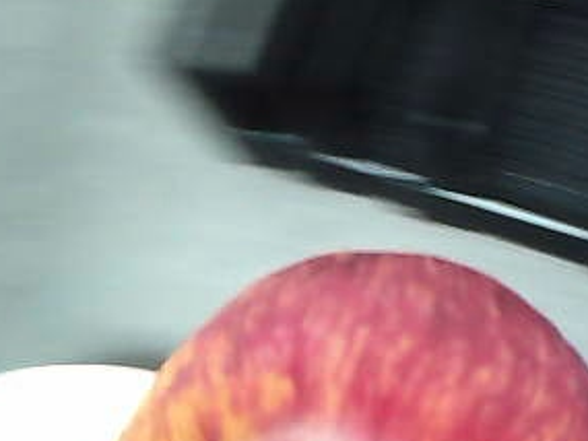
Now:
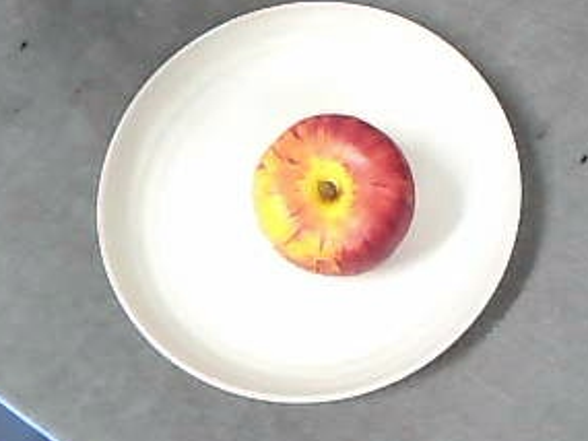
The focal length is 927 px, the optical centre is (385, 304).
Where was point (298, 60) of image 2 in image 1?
[23, 439]
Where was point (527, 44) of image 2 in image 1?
hidden
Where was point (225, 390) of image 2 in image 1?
out of view
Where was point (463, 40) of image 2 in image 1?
hidden
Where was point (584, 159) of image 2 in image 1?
out of view
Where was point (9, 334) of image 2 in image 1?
out of view
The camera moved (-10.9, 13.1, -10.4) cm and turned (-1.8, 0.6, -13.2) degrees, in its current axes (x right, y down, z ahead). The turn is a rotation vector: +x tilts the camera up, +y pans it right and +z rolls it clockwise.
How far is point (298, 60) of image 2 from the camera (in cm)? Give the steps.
In image 1: (23, 439)
Lens distortion: small
Corrected for the turn = (23, 439) rotated by (1.8, -0.6, 13.2) degrees = (-5, 323)
Shift in x = -5 - 298 = -303 px
Pixels from centre = -5 - 385 = -390 px
Depth = (focal length * move right - pixels from centre * move ahead) / shift = (927 * (-10.9) - (-390) * (-10.4)) / (-303) = (-10104.3 - 4056) / (-303) = -14160.3 / (-303) = 46.7 cm
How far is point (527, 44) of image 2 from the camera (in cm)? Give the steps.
In image 1: hidden, so can't triangulate
Depth ≈ 47.1 cm
